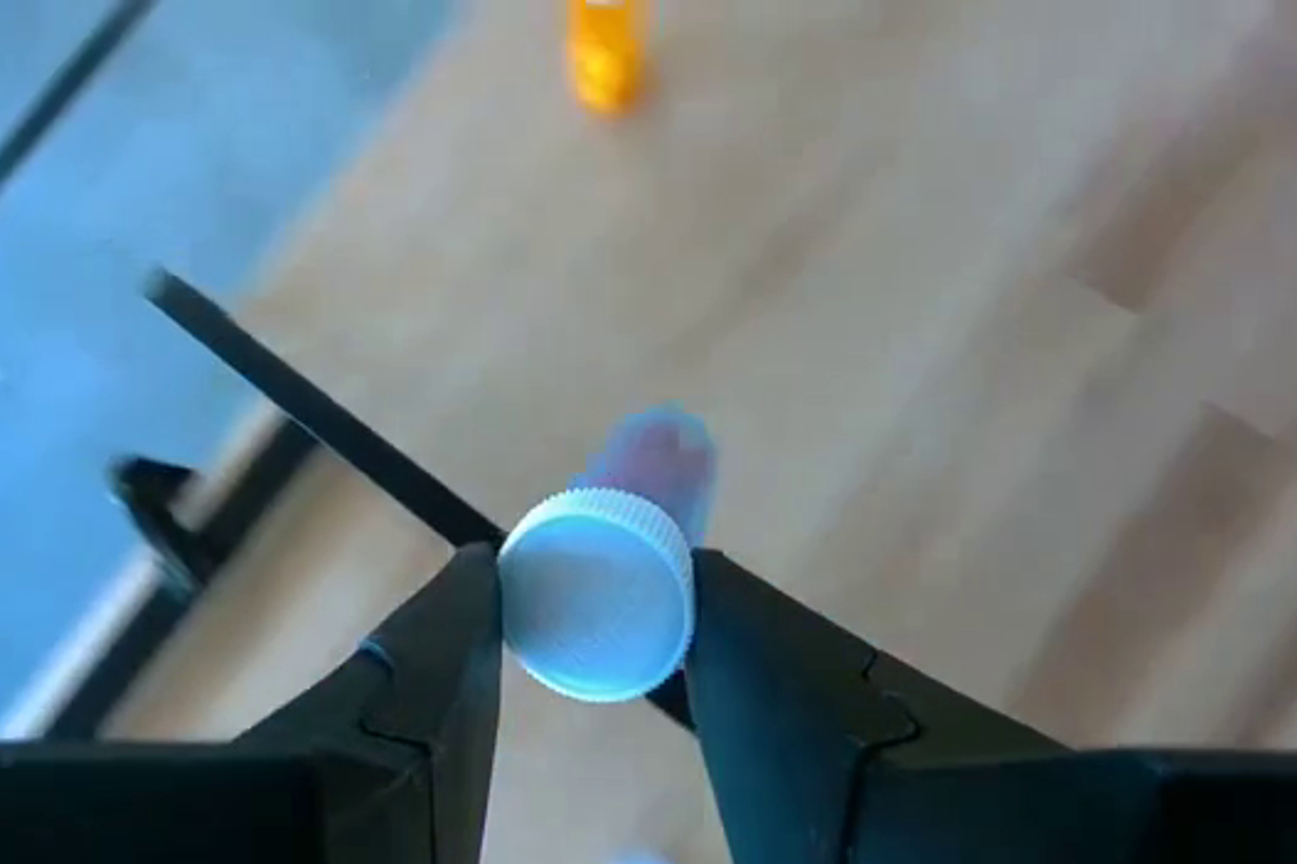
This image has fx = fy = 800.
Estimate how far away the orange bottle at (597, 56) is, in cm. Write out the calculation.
True size ≈ 2.2 cm
Opposite edges: (569, 56), (643, 56)
Apparent size = 643 − 569 = 74 px
Depth = focal length × true size / apparent size = 800 × 2.2 / 74 = 23.8 cm
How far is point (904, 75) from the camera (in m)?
0.246
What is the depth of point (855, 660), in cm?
7.3
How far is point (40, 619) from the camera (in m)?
1.284
